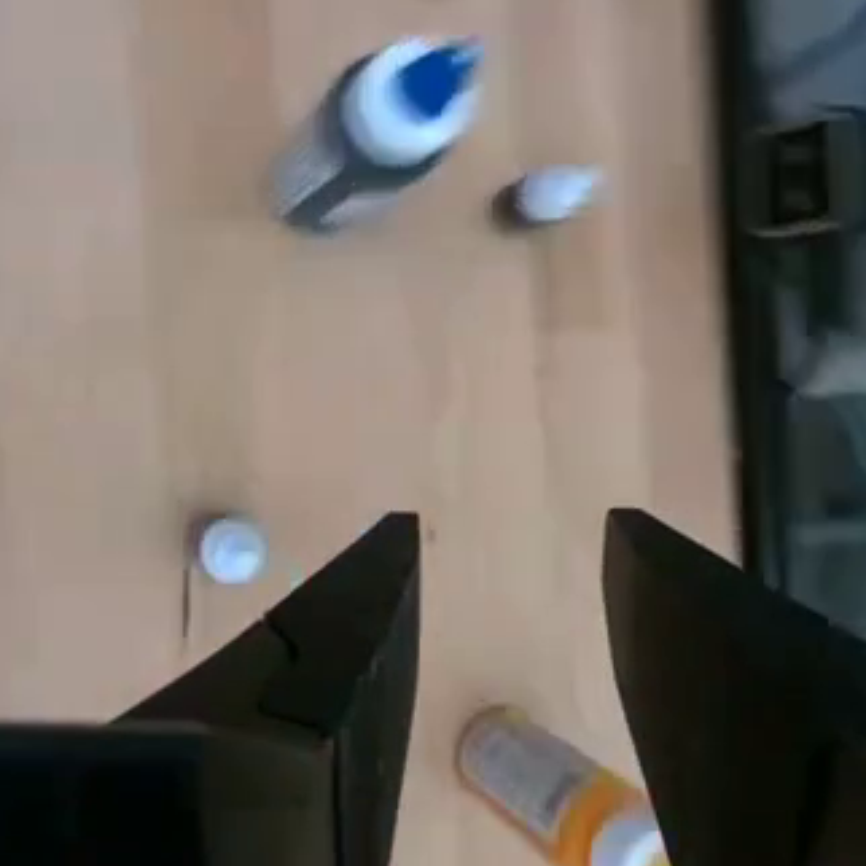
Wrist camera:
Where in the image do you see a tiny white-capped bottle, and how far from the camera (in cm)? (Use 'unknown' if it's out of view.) [232, 549], 25.3 cm
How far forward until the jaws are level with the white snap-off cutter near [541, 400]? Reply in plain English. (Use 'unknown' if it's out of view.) unknown
